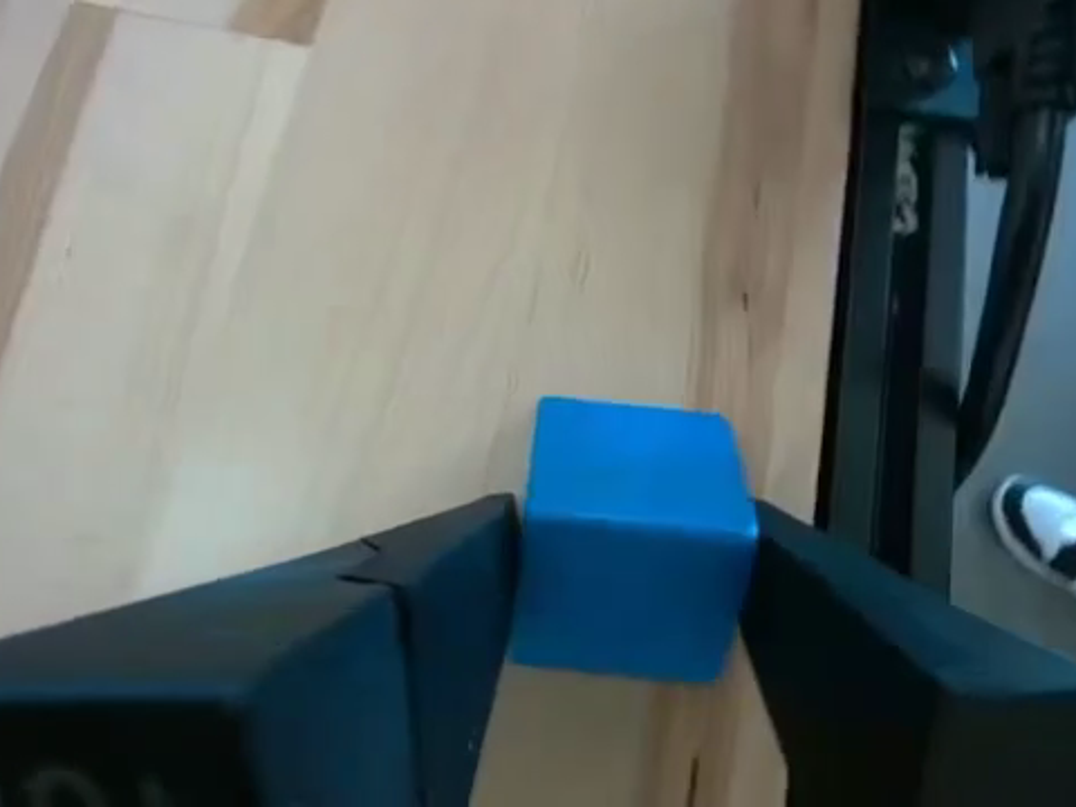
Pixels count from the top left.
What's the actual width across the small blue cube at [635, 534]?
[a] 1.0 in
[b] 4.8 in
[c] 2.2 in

[a]

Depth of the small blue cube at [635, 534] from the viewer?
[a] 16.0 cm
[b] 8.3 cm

[b]

